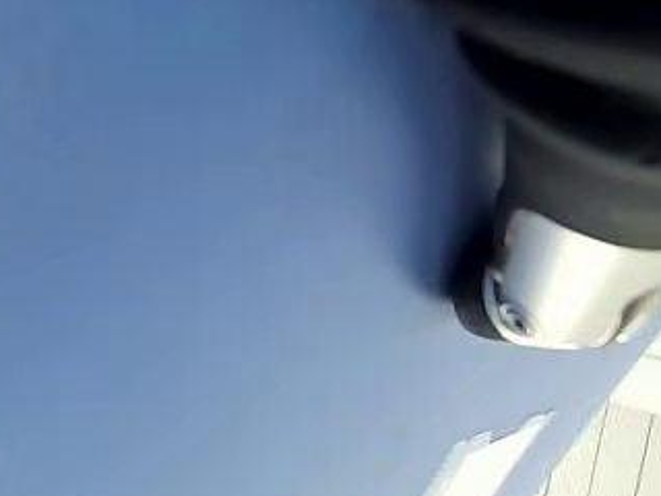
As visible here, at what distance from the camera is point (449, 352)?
11.7 cm

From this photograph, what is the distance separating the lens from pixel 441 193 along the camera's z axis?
0.092m

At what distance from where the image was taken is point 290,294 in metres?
0.084

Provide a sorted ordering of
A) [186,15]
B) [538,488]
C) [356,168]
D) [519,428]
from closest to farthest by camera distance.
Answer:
[186,15]
[356,168]
[519,428]
[538,488]

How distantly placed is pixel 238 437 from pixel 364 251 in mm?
33

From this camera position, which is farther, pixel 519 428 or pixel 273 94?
pixel 519 428

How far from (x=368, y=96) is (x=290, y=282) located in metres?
0.026

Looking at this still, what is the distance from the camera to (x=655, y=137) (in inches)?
2.76

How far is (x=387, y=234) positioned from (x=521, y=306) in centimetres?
2.4

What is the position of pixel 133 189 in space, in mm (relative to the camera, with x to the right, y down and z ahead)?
(-21, -6, 64)

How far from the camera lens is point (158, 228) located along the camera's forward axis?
0.222 ft

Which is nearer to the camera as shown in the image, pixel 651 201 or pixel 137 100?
pixel 137 100

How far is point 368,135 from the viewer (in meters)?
0.078

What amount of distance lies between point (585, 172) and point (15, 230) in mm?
64

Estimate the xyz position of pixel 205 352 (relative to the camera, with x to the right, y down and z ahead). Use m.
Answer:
(-0.016, 0.013, 0.080)

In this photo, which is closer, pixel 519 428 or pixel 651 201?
pixel 651 201

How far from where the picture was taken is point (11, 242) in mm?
62

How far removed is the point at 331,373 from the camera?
98 mm

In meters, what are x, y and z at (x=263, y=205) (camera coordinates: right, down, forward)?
(-0.008, -0.005, 0.074)

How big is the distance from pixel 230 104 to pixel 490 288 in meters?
0.054

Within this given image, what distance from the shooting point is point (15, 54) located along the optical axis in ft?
0.174

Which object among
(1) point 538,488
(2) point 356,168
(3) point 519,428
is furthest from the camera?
(1) point 538,488
